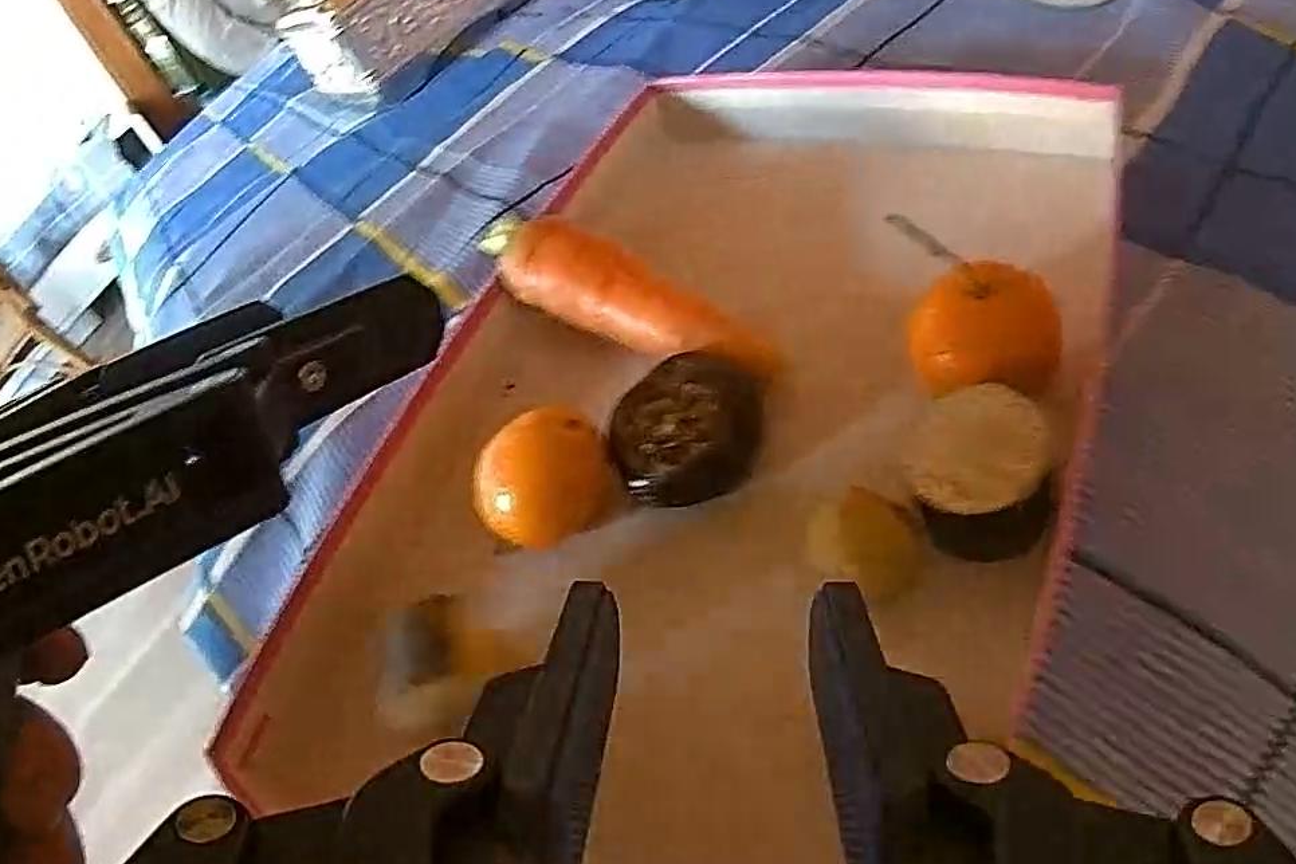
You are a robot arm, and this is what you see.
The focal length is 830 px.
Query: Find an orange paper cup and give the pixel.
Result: not in frame
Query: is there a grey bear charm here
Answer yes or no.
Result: no
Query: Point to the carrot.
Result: (615, 289)
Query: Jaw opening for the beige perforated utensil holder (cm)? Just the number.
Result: no beige perforated utensil holder visible
